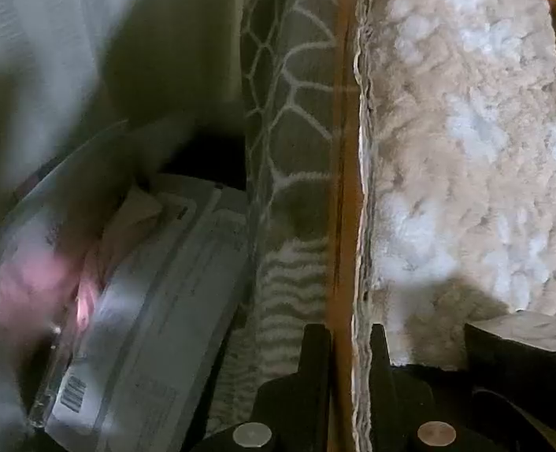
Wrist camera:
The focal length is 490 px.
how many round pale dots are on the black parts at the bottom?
two

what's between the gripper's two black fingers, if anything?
edge of something fluffy, with an orange-brown strip

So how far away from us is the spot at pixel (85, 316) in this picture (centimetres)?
45.5 cm

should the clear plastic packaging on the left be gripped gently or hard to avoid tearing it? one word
gently

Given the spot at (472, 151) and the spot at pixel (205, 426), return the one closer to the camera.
the spot at (472, 151)

